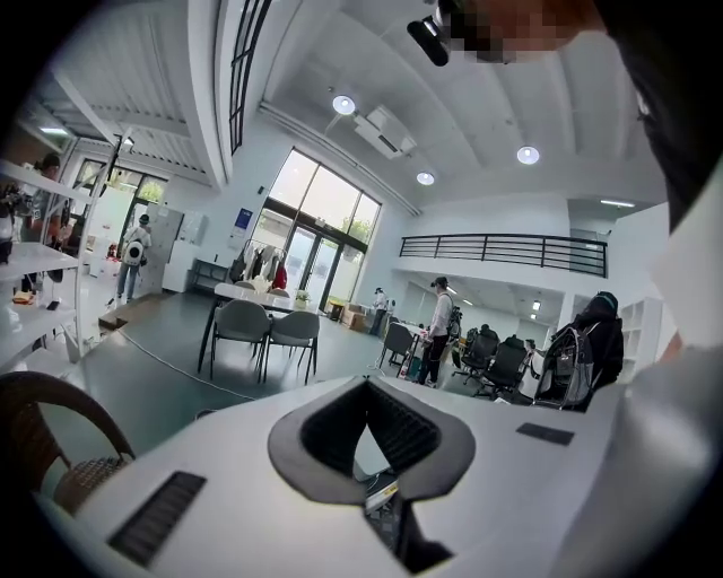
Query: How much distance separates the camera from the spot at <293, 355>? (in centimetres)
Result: It's roughly 229.1 cm from the lens.
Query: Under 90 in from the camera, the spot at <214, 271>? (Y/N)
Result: N
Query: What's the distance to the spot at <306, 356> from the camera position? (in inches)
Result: Estimated at 94.1 in.
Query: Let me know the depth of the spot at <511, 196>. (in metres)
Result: The spot at <511, 196> sits about 3.711 m away.
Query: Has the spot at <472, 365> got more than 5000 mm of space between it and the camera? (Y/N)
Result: N
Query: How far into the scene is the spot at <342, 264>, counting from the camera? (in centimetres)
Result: Around 551.8 cm.
